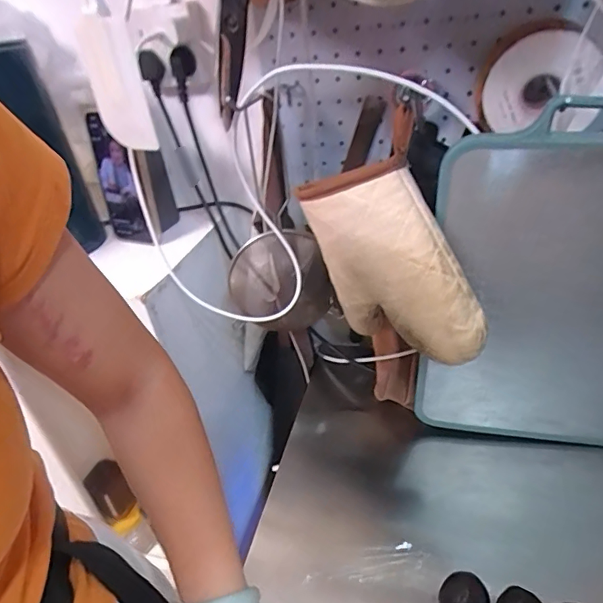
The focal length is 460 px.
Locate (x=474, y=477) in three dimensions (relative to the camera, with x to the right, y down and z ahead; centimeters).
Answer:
(22.5, 22.9, 60.1)

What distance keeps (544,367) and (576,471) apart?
0.169 m

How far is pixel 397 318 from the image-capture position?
0.442 m

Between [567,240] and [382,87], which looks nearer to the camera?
[567,240]

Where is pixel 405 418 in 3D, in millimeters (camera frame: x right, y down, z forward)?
(138, 155, 612)

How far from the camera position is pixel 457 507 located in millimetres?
615

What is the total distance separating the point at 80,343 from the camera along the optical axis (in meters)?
0.288

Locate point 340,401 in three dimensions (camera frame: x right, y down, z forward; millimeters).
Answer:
(62, 157, 727)

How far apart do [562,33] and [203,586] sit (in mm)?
550

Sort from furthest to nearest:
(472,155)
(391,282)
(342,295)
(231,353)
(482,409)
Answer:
1. (231,353)
2. (482,409)
3. (342,295)
4. (391,282)
5. (472,155)

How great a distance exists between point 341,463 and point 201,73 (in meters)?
0.630

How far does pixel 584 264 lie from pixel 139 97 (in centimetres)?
43.4

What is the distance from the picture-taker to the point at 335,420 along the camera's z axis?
0.756 meters

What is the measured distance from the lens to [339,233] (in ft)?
1.400

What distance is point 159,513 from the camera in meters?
0.345

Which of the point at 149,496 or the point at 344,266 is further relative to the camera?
the point at 344,266

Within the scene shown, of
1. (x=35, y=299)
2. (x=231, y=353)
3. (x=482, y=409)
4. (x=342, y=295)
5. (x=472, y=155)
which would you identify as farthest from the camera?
(x=231, y=353)

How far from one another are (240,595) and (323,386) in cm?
41.1

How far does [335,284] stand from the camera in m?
0.493

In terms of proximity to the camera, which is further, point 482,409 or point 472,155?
point 482,409

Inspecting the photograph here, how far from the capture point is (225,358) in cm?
69.3

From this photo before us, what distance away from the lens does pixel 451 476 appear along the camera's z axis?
608 millimetres

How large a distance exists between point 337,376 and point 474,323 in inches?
12.68
